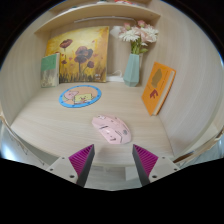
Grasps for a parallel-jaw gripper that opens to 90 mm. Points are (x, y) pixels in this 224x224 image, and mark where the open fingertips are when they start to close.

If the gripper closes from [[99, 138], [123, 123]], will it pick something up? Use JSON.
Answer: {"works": true}

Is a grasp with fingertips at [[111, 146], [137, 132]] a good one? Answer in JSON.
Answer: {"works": false, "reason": "slips"}

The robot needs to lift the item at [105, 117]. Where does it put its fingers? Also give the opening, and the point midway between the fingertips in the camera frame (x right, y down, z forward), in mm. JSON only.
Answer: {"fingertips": [[102, 142], [131, 130]], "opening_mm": 89, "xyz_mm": [16, 66, 229]}

